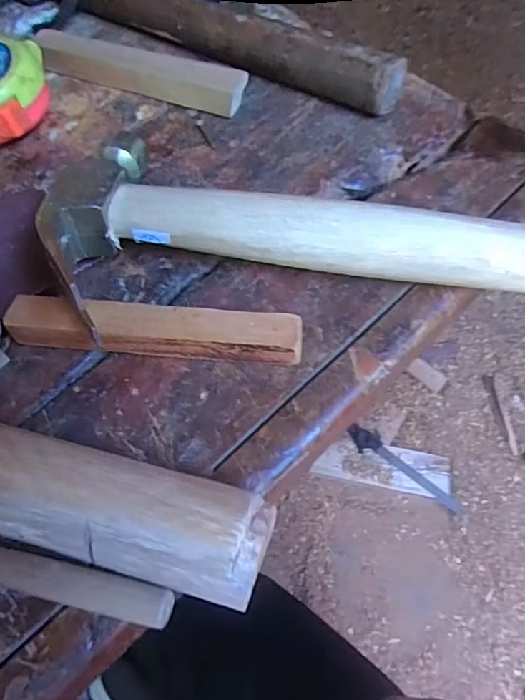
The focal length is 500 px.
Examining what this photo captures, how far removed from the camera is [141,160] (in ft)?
0.853

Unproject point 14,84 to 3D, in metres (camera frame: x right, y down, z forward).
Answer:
(-0.139, -0.149, 0.278)

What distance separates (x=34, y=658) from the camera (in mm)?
164

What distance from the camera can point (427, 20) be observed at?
2317mm

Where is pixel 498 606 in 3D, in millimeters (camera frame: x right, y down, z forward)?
(459, 499, 964)

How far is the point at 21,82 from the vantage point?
280mm

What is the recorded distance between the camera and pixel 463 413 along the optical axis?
1.155m

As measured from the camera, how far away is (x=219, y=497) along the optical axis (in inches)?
6.54

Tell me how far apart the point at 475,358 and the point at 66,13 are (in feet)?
3.720

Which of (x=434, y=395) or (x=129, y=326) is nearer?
(x=129, y=326)

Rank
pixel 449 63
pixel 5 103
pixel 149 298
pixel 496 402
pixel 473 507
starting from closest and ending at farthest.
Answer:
1. pixel 149 298
2. pixel 5 103
3. pixel 473 507
4. pixel 496 402
5. pixel 449 63

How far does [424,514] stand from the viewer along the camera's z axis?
1.059m

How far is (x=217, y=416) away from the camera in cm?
20.2

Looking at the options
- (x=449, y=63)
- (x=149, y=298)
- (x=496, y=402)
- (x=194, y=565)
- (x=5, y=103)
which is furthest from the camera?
(x=449, y=63)

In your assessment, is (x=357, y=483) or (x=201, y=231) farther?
(x=357, y=483)

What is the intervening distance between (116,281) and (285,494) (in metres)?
0.901

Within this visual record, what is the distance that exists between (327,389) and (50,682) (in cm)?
14.1

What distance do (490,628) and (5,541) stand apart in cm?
104.6

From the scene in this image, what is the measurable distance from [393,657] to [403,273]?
0.960m

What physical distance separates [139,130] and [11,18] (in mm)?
191

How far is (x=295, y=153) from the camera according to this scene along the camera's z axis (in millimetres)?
282

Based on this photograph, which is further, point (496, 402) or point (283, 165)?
point (496, 402)

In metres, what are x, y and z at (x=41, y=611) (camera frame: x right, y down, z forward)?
(-0.077, 0.091, 0.173)
